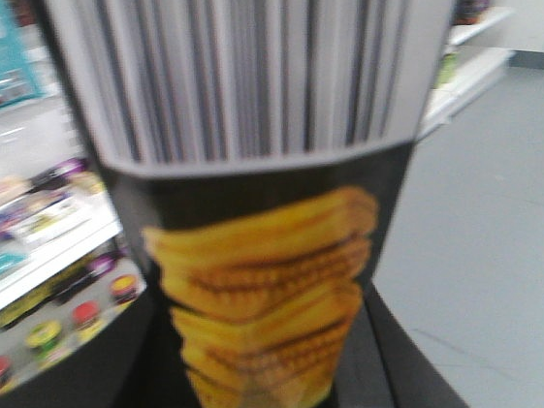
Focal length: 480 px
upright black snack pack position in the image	270,259
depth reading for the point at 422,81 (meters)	0.06
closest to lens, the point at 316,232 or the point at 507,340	point at 316,232
